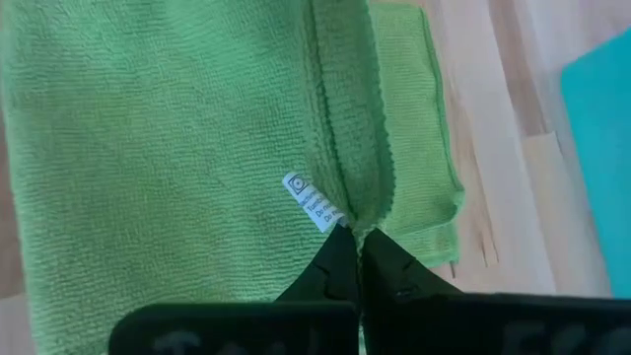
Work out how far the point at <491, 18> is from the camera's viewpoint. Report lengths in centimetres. 23.0
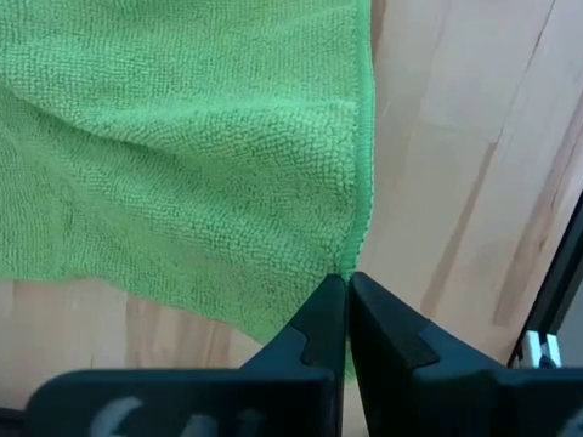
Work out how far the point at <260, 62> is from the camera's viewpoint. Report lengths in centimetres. 17.2
